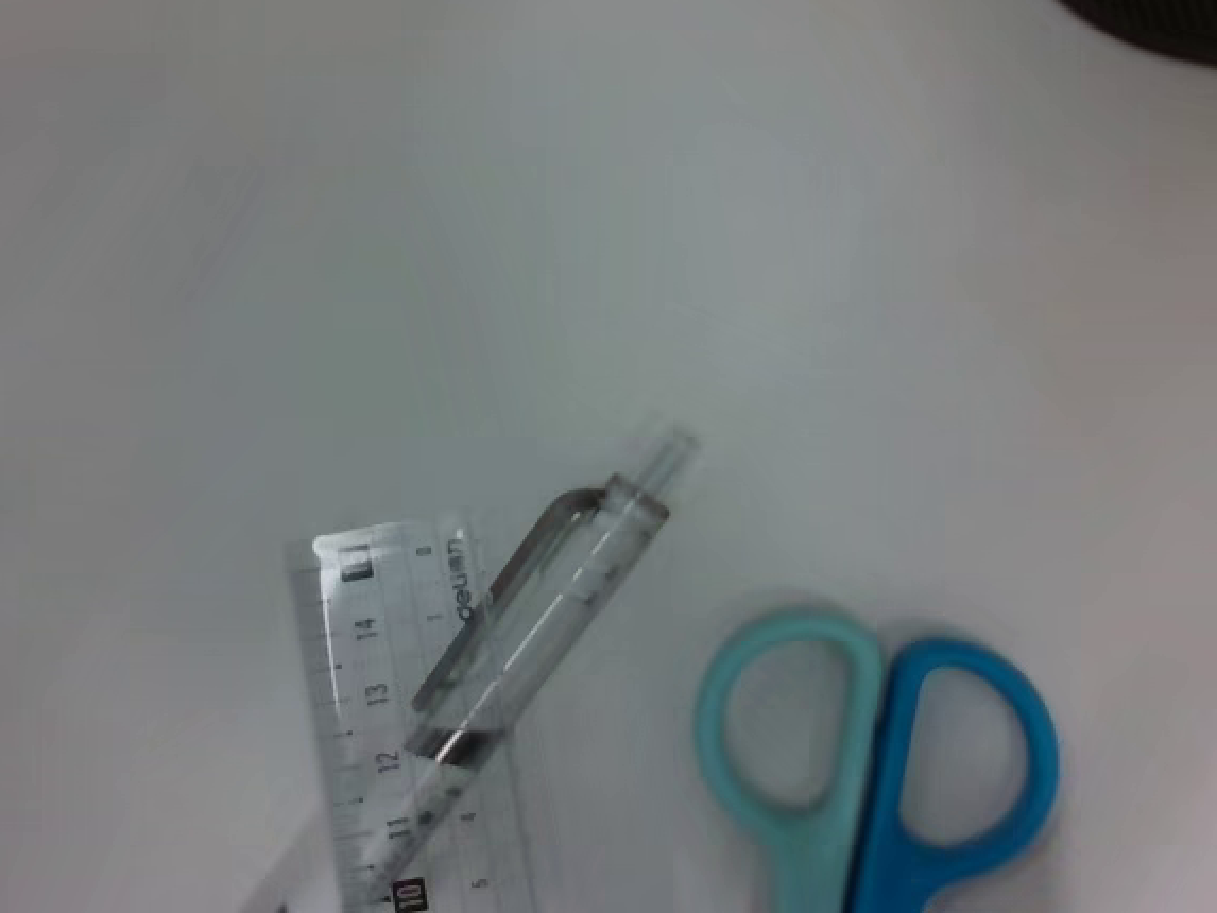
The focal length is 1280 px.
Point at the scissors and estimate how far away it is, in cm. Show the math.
Pixel: (846, 854)
Edge pixels: (699, 761), (1058, 761)
Size in the image = 1058 - 699 = 359 px
True size: about 5.2 cm
Distance = focal length * true size / size in the image = 1280 * 5.2 / 359 = 18.5 cm
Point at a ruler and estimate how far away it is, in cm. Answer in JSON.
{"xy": [383, 593], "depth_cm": 20.3}
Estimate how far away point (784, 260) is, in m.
0.204
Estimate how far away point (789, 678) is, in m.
0.197
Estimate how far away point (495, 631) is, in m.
0.198
